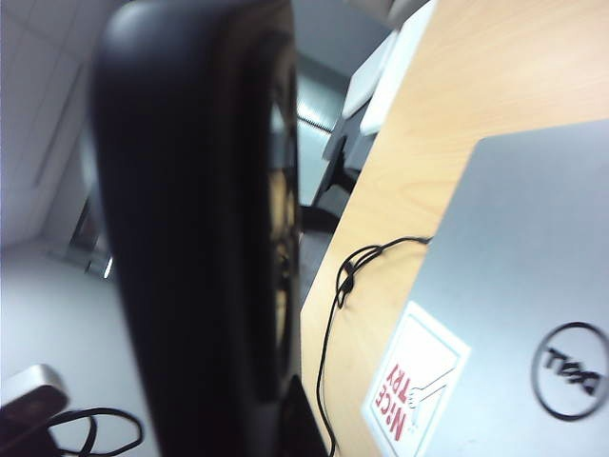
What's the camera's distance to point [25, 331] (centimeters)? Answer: The depth is 333.4 cm.
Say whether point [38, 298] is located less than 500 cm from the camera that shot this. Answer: yes
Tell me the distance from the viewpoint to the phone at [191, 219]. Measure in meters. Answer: Approximately 0.052 m.
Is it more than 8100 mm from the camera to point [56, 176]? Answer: no
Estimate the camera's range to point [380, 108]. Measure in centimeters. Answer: Maybe 228.7 cm.
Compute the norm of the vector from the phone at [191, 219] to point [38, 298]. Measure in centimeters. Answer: Estimated: 439.7 cm.
